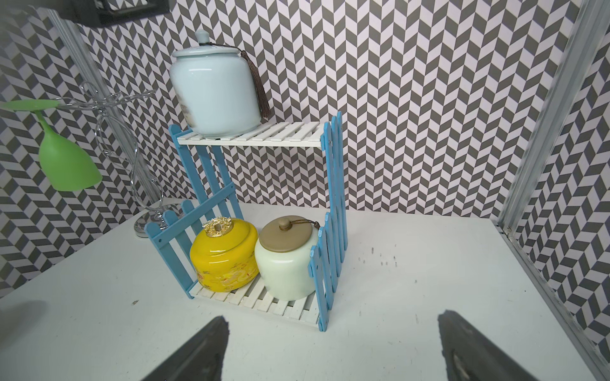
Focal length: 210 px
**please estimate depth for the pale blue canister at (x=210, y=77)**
30.6 cm

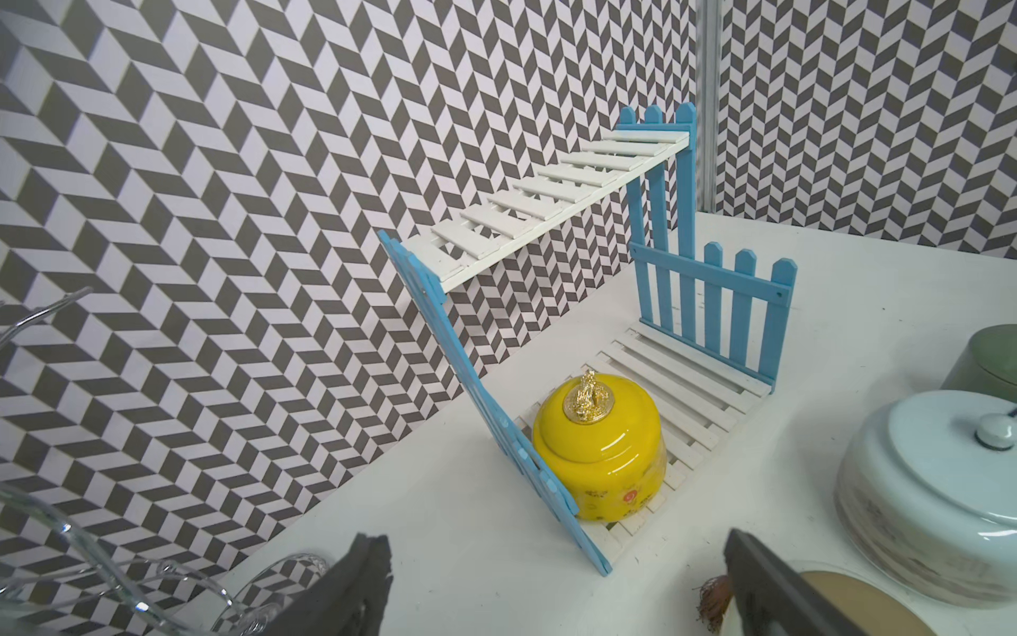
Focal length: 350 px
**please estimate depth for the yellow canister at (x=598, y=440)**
32.7 cm

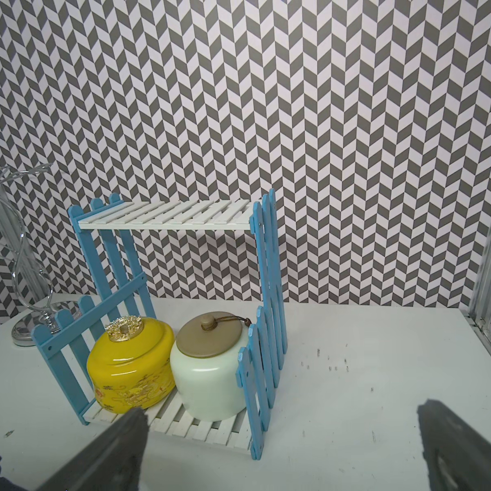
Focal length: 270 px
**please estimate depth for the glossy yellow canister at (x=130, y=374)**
39.1 cm

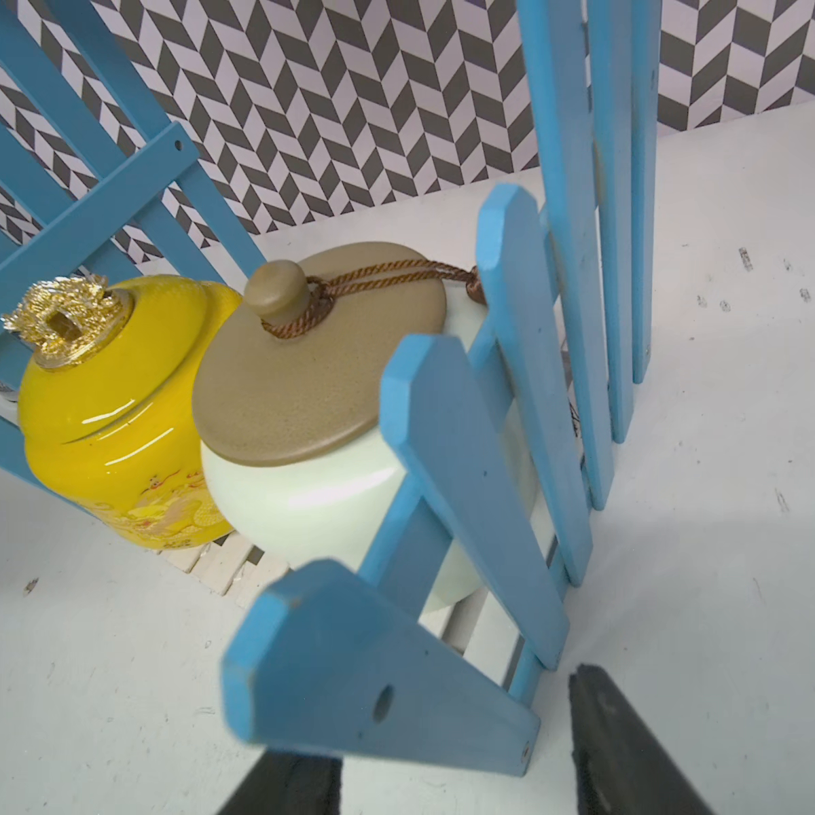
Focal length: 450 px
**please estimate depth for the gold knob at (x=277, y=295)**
14.9 cm

